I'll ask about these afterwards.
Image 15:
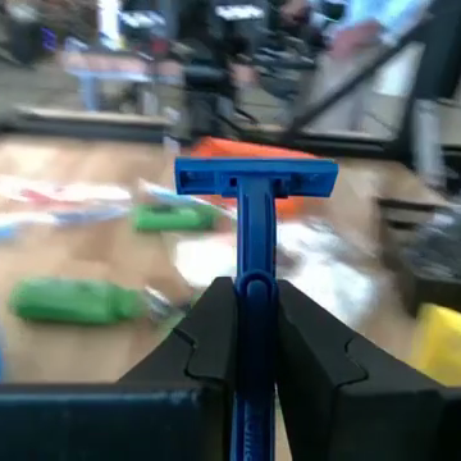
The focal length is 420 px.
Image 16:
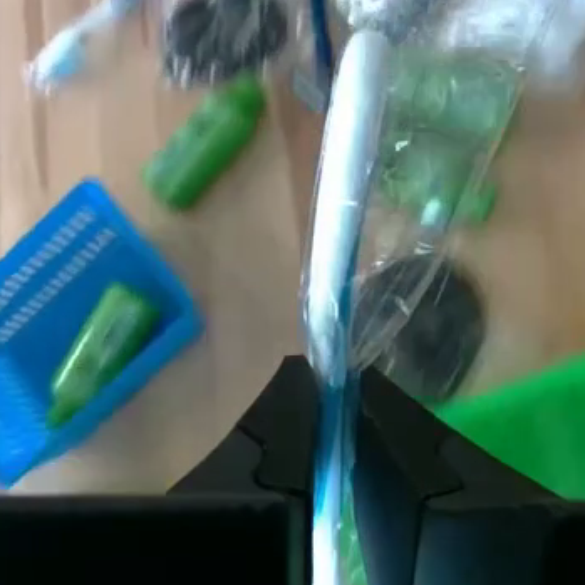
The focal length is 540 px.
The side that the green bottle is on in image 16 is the left.
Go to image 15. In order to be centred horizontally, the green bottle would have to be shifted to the right.
